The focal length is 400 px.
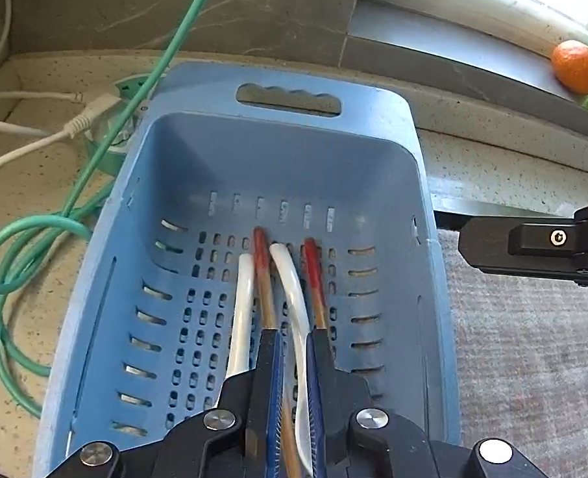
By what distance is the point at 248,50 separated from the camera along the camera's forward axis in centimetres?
34.7

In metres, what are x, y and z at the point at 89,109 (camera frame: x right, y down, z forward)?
(-0.150, -0.095, 0.255)

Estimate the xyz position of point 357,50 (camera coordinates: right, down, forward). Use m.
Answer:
(0.060, -0.179, 0.347)

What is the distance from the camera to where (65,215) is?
25.3cm

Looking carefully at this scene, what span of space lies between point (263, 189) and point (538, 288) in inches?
8.95

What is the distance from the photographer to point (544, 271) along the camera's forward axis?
11.0cm

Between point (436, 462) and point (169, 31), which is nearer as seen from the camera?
point (436, 462)

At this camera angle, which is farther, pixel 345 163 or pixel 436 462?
pixel 345 163

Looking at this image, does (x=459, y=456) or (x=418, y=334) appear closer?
(x=459, y=456)

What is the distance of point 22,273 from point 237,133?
0.576ft

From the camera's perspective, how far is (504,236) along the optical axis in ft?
0.398

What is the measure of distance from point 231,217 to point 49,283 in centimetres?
14.3

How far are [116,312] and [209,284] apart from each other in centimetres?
7.3

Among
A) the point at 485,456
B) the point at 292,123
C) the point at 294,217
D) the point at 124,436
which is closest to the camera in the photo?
the point at 485,456

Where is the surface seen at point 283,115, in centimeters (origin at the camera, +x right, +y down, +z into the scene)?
(-0.7, -7.9, 25.0)

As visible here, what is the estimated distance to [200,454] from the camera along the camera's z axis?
67 mm

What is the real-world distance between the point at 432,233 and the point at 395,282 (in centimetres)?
4.2

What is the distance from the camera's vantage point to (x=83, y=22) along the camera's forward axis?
1.005 ft

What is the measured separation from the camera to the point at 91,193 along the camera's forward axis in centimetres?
28.5

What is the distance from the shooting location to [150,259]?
24.4 cm

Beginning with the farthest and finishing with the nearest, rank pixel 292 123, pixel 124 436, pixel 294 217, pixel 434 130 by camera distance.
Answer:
pixel 434 130, pixel 294 217, pixel 292 123, pixel 124 436

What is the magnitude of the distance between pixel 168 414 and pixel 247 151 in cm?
17.3

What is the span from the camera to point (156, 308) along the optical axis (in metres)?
0.237
